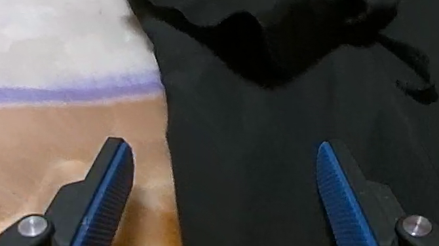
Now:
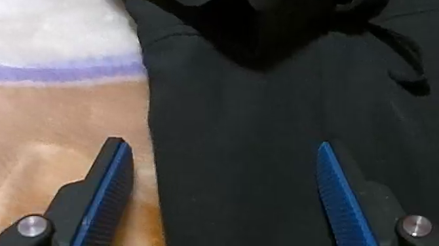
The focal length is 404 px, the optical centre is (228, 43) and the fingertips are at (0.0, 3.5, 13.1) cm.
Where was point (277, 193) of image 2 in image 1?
[289, 202]
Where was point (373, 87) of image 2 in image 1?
[381, 98]
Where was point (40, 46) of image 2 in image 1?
[62, 68]
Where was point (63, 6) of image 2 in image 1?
[82, 29]
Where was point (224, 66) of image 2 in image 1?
[237, 83]
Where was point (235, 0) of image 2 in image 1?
[246, 21]
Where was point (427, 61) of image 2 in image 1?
[434, 69]
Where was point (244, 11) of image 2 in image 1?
[254, 31]
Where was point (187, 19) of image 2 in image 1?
[201, 39]
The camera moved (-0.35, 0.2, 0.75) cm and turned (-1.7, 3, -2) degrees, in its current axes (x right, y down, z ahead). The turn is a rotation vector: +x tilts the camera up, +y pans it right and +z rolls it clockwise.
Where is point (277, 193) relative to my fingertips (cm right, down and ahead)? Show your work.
Same point in image 1: (289, 202)
Lens distortion: noticeable, but triangulation still works here
Without the rotation = (289, 202) rotated by (1.7, -3, 2) degrees = (262, 189)
Parallax in x = 262 - 277 = -15 px
Pixels from centre = 262 - 228 = 34 px
Depth = (focal length · move right - pixels from centre · move ahead) / parallax = (404 · (-0.35) - 34 · 0.75) / (-15) = (-141.4 - 25.5) / (-15) = -166.9 / (-15) = 11.1 cm
Right of the camera ≈ 1.4 cm
Down from the camera ≈ 4.4 cm
Offset = (right, down, depth) - fingertips = (1.4, 4.4, 11.1) - (0.0, 3.5, 13.1) = (1.4, 0.9, -2.0) cm
Would the fingertips close on that exact spot? yes
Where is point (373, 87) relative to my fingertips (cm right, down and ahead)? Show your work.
Same point in image 1: (381, 98)
Lens distortion: too large to triangulate
Depth ≈ 14.4 cm
Right of the camera ≈ 5.4 cm
Down from the camera ≈ 1.7 cm
Offset = (right, down, depth) - fingertips = (5.4, 1.7, 14.4) - (0.0, 3.5, 13.1) = (5.4, -1.8, 1.3) cm
Would the fingertips close on that exact spot? no
